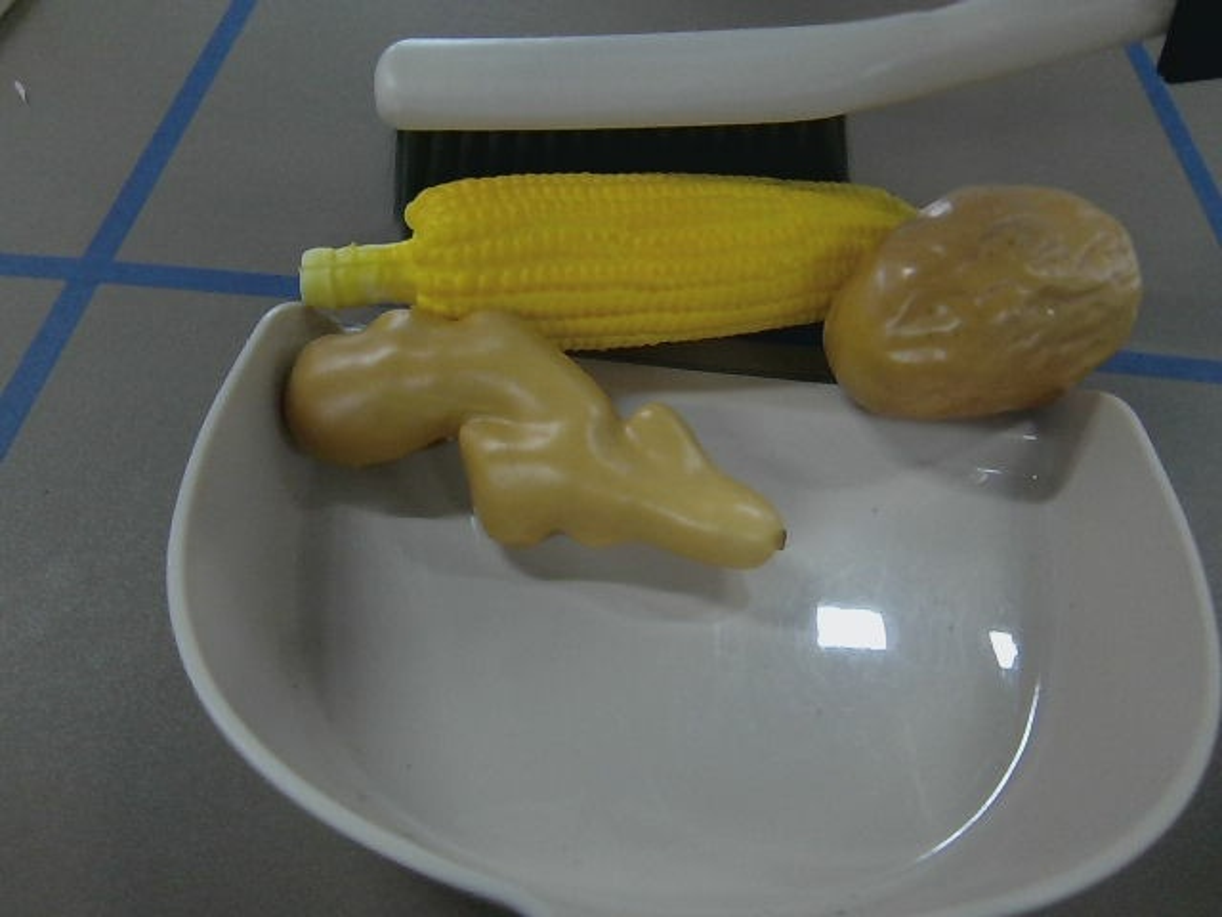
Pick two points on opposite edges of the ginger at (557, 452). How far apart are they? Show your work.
Real size ~ 12.7 cm
Edge pixels: (316, 340), (771, 552)
Size in the image = sqrt((771 - 316)**2 + (552 - 340)**2) = 502 px
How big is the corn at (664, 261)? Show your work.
Real size ~ 15.0 cm
Edge pixels: (302, 261), (862, 261)
Size in the image = 862 - 302 = 560 px
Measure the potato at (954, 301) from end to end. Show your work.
Real size ~ 7.6 cm
Edge pixels: (833, 301), (1138, 301)
Size in the image = 1138 - 833 = 305 px
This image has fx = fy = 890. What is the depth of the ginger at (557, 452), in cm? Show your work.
Distance = focal length * real size / size in the image = 890 * 12.7 / 502 = 22.5 cm
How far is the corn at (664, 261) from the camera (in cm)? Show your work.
Distance = focal length * real size / size in the image = 890 * 15.0 / 560 = 23.8 cm
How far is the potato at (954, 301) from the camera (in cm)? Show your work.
Distance = focal length * real size / size in the image = 890 * 7.6 / 305 = 22.2 cm
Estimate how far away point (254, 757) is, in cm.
15.5
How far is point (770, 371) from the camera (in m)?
0.279
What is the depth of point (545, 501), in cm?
21.3
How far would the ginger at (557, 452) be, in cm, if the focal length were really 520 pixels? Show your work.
Distance = focal length * real size / size in the image = 520 * 12.7 / 502 = 13.2 cm
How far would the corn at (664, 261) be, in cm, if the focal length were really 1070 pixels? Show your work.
Distance = focal length * real size / size in the image = 1070 * 15.0 / 560 = 28.7 cm
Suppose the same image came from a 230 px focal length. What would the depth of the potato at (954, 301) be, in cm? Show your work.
Distance = focal length * real size / size in the image = 230 * 7.6 / 305 = 5.7 cm
